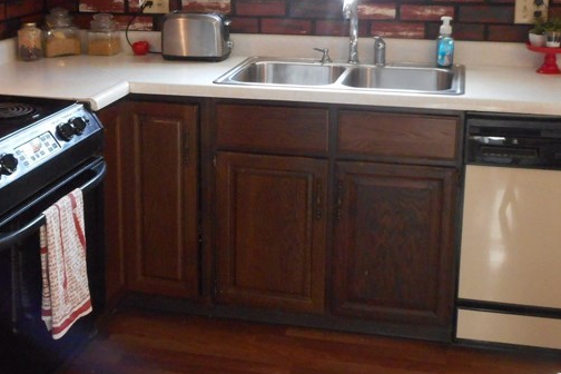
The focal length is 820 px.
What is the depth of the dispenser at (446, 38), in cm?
313.8
